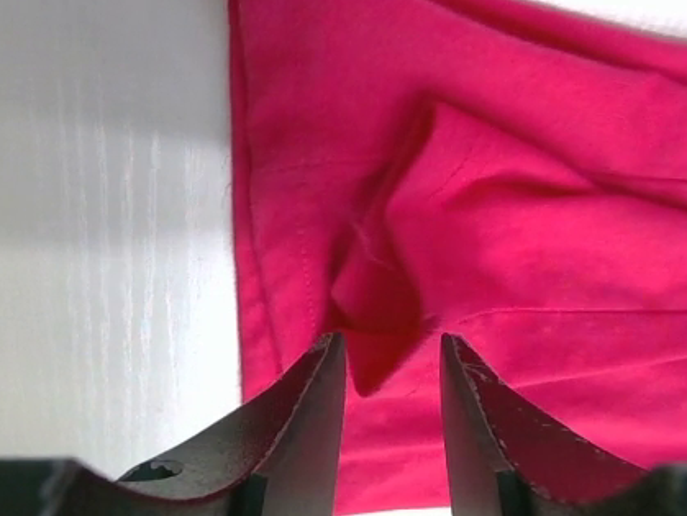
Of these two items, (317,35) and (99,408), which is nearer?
(317,35)

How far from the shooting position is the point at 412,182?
16.2 cm

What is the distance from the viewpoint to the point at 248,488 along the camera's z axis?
0.065 metres

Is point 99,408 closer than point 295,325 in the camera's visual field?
No

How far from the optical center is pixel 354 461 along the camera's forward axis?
23.8 cm

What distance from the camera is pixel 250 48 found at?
0.481ft

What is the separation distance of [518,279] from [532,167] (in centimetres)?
3.6

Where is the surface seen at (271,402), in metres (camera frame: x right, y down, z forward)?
(-0.011, 0.022, 0.101)

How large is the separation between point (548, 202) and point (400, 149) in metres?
0.043

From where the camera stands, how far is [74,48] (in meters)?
0.150

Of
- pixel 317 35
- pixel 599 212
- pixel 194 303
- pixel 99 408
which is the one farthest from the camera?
pixel 99 408

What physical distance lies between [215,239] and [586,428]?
148mm

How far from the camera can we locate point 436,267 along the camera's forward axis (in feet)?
0.568

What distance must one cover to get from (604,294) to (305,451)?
13.0cm

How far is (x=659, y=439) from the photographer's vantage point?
0.238m

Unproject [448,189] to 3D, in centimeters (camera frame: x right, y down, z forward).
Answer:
(2.7, -1.8, 16.6)

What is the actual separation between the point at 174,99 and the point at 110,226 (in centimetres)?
4.2

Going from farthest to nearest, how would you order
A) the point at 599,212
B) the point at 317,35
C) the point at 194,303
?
the point at 194,303
the point at 599,212
the point at 317,35

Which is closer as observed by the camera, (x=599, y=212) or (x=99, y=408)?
(x=599, y=212)

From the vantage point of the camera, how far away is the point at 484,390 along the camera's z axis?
10.3 cm

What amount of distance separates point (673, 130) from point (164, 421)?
18.5cm

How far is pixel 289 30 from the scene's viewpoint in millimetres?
144

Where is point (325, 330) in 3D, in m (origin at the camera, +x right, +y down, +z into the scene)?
(-0.005, 0.022, 0.199)
